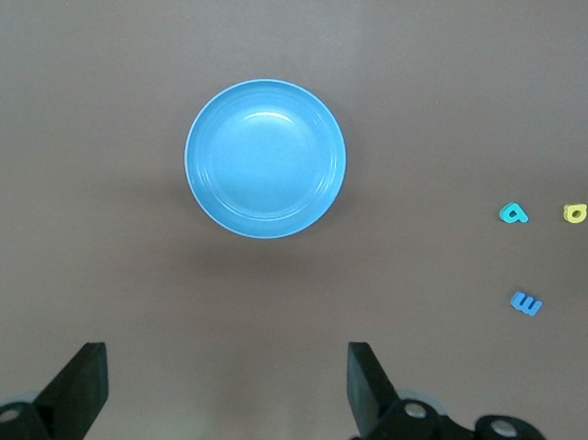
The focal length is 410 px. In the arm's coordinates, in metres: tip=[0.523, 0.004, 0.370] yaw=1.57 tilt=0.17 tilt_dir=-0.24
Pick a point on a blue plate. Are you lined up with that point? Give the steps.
Blue plate: at (267, 159)
Spot straight below the gripper: (257, 172)
Offset right in the image ≈ 0.012 m
Offset up in the image ≈ 0.016 m
Image right, in the arm's axes = (cos(yaw), sin(yaw)) = (cos(1.57), sin(1.57)) = (0.001, 1.000)
Image up, in the arm's axes = (-sin(yaw), cos(yaw)) = (-1.000, 0.001)
Move = offset right · image right + offset up · image up = 0.012 · (0.001, 1.000) + 0.016 · (-1.000, 0.001) = (-0.016, 0.012) m
Target = tip + move = (0.523, 0.004) + (-0.016, 0.012) = (0.507, 0.016) m
Distance to move = √((-0.016)² + 0.012²) = 0.02000 m
Lined up (within 0.02 m)? 0.02000 ≥ 0.02, so no
